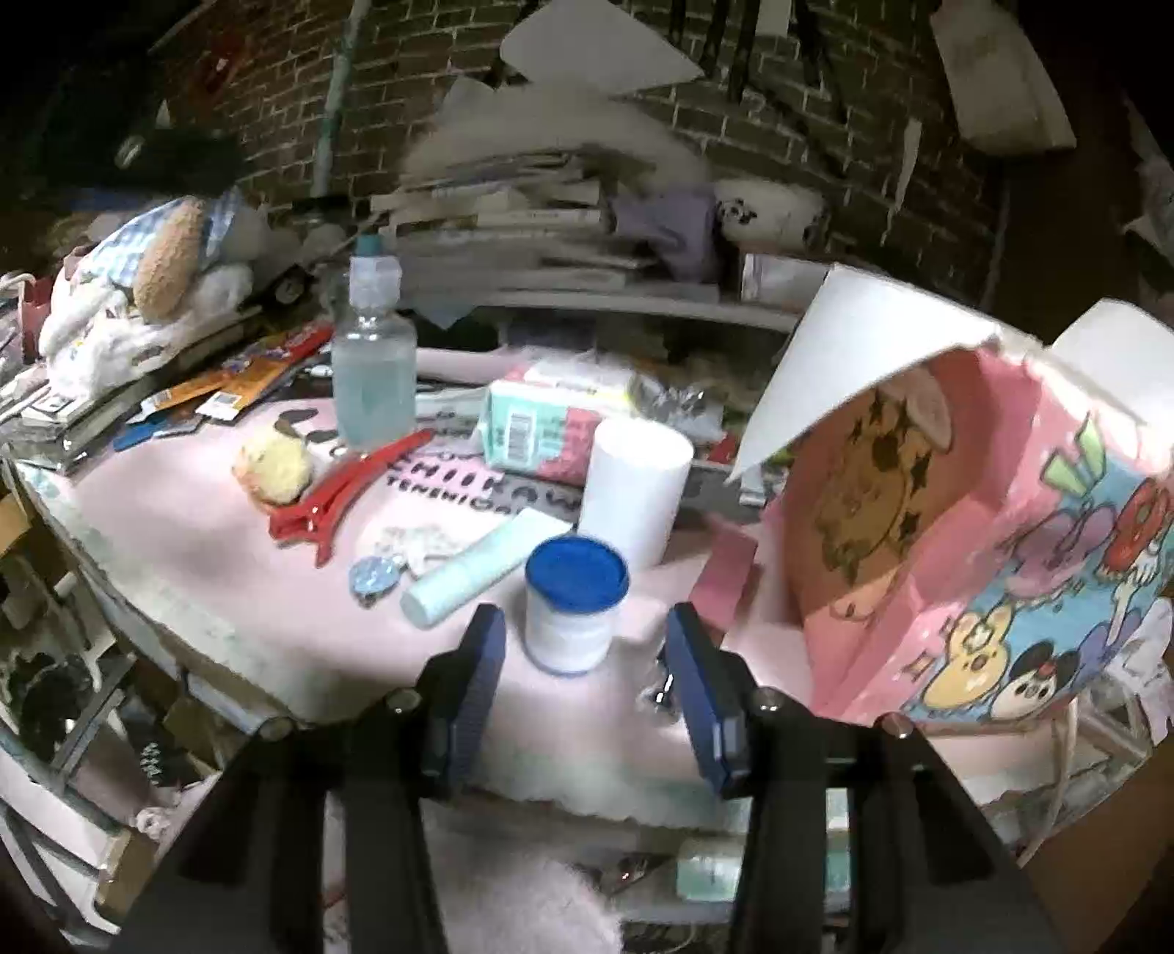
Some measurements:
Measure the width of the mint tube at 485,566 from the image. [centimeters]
1.8 cm

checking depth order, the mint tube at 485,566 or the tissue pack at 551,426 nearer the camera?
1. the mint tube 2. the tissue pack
1.

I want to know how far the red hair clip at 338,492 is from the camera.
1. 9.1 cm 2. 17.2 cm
2.

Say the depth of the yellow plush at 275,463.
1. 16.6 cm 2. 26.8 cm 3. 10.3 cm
1.

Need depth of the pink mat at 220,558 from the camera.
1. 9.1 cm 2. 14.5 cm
2.

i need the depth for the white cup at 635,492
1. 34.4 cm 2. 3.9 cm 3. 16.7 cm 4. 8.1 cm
3.

